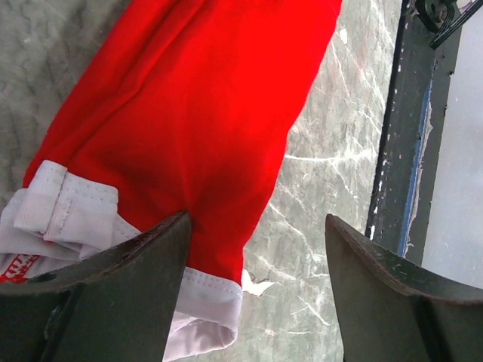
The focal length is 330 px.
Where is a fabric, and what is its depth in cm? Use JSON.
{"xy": [164, 143], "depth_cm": 12.5}
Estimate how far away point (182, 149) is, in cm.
13.2
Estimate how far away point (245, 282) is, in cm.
18.8
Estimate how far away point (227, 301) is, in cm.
15.2
